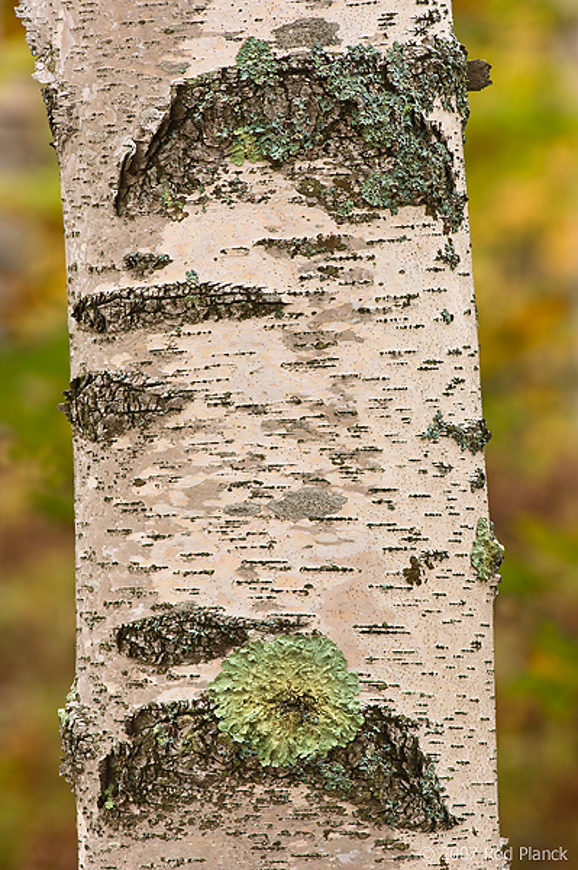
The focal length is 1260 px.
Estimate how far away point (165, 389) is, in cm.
64.9
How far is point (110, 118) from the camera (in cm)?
65.6
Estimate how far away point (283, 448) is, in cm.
63.8
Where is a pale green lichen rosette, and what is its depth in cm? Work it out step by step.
Location: (287, 698)
Opposite edges: (210, 693), (358, 702)
Size in pixels = sqrt((358 - 210)**2 + (702 - 693)**2) = 148 px
Actual size ~ 7.5 cm
Depth = focal length * actual size / size in pixels = 1260 * 7.5 / 148 = 63.9 cm
